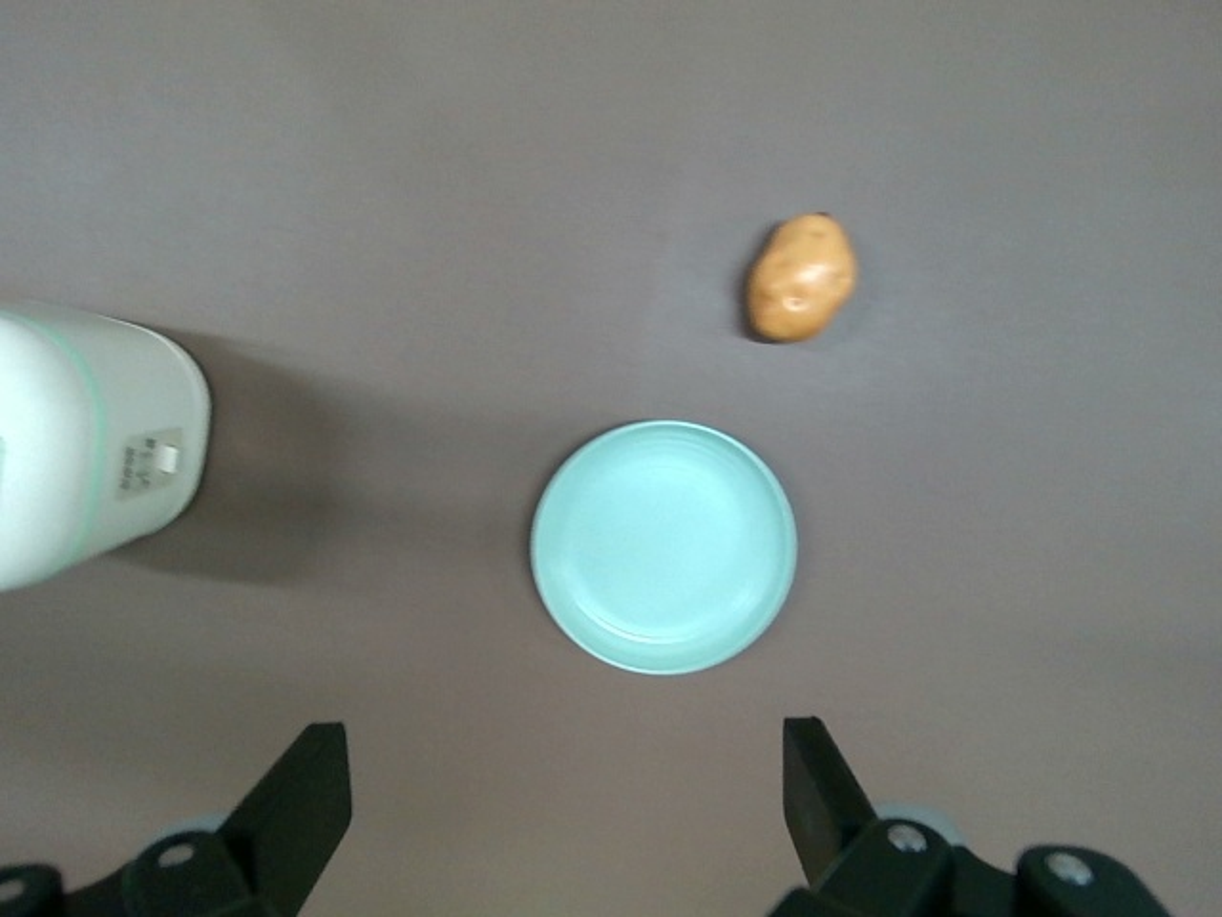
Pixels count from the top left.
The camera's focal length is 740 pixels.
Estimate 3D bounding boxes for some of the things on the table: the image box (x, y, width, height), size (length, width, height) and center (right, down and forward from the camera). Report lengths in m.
turquoise plate: [531, 420, 265, 254]; [0.196, 0.195, 0.020]; [0.040, 0.069, 0.573] m

